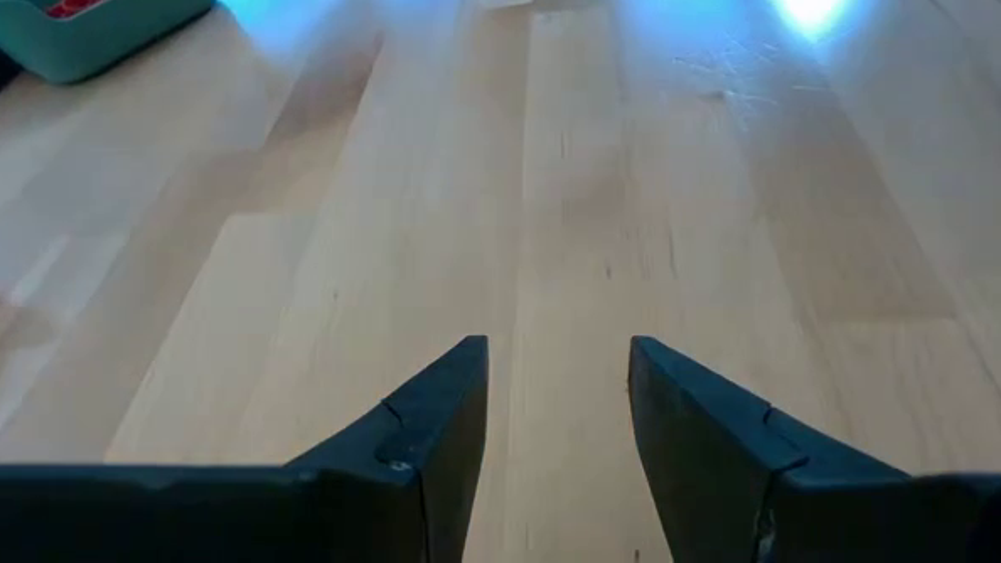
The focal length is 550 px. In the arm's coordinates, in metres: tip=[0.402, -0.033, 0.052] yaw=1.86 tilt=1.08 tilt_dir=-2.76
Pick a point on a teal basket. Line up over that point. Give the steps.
Teal basket: pixel (66, 48)
Spot straight below the gripper: (583, 470)
Offset right in the picture ≈ -0.302 m
Offset up in the picture ≈ 0.269 m
Picture right, in the arm's axes = (cos(yaw), sin(yaw)) = (cos(1.86), sin(1.86)) = (-0.285, 0.958)
Picture up, in the arm's axes = (-sin(yaw), cos(yaw)) = (-0.958, -0.285)
Move = offset right · picture right + offset up · picture up = -0.302 · (-0.285, 0.958) + 0.269 · (-0.958, -0.285) = (-0.172, -0.366) m
Target = tip + move = (0.402, -0.033) + (-0.172, -0.366) = (0.230, -0.399) m
Distance to move = √((-0.172)² + (-0.366)²) = 0.404 m
Lined up to begin with (within 0.02 m)? 0.404 ≥ 0.02, so no
